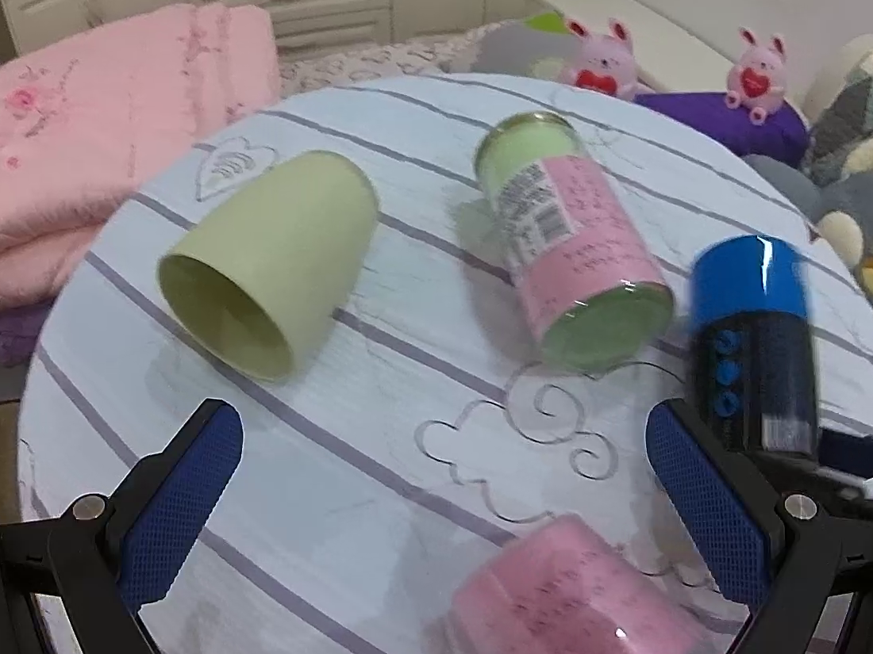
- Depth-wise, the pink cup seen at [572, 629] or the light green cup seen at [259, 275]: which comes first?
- The pink cup.
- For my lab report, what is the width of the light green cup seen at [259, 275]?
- 2.7 inches.
